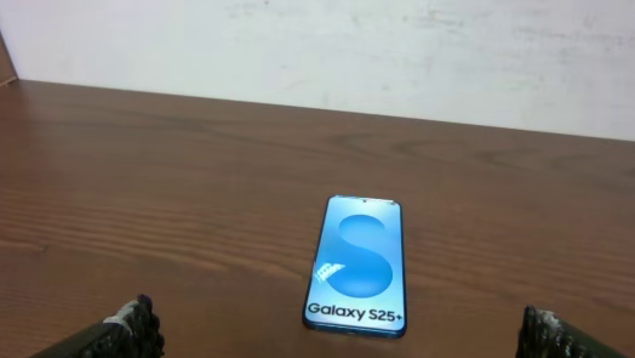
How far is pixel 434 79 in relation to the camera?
1.833 ft

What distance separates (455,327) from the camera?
0.282m

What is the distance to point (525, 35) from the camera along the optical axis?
0.513 meters

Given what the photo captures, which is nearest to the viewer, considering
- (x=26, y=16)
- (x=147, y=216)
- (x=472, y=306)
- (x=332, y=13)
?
(x=472, y=306)

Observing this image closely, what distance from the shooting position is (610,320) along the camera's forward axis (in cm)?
28.7

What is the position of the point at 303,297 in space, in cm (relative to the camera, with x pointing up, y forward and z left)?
(-9.2, 30.3, 1.0)

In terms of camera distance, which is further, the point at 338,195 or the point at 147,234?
the point at 338,195

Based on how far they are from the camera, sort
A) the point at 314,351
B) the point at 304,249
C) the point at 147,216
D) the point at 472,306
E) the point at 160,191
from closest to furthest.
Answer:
the point at 314,351 < the point at 472,306 < the point at 304,249 < the point at 147,216 < the point at 160,191

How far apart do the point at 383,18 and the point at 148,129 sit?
345 mm

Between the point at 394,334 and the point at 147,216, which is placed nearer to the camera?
the point at 394,334

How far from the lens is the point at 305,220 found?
1.258ft

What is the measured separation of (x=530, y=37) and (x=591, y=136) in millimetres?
192

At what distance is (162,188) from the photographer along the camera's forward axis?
1.375ft

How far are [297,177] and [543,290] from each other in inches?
10.50

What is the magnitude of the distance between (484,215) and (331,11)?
0.331 metres

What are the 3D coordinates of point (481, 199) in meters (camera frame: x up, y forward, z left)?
(-0.023, 0.423, -0.182)

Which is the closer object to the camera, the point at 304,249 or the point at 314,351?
the point at 314,351

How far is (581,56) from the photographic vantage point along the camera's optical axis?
1.697 feet

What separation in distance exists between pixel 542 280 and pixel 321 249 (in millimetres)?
191

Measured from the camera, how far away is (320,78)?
1.901ft

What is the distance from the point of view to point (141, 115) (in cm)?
56.7

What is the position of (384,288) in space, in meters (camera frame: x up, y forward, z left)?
(-0.085, 0.301, -0.053)

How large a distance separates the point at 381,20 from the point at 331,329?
16.29 inches
